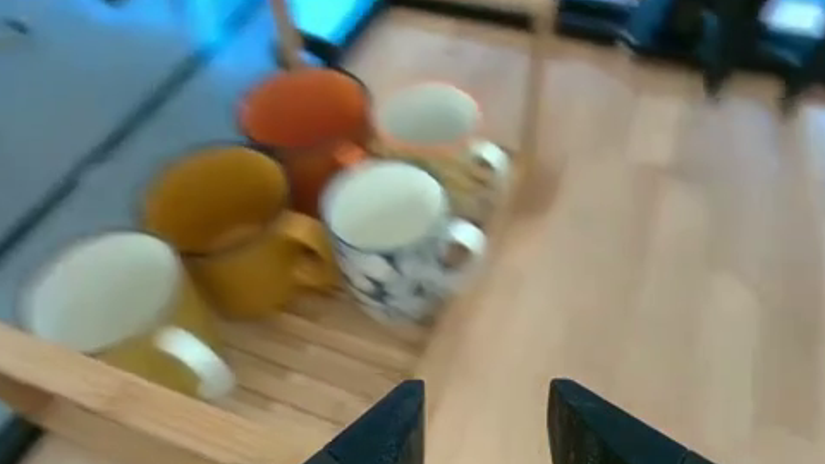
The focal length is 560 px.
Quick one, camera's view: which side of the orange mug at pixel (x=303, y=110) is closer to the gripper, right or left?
Right.
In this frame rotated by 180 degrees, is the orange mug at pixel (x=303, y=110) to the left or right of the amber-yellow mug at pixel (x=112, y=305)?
Left.
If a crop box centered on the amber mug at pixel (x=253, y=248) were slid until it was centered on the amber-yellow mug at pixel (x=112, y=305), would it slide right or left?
Left.
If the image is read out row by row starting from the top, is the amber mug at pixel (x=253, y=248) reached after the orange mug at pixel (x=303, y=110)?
Yes.
